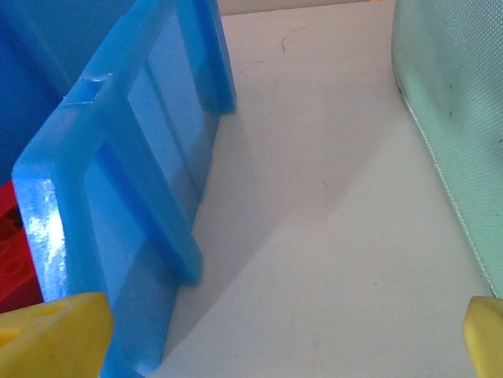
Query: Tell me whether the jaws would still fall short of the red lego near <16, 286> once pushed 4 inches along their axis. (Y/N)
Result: N
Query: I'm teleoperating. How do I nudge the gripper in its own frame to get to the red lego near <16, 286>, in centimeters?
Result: Shift 12.6 centimeters to the left, 4.4 centimeters down and 5.5 centimeters forward.
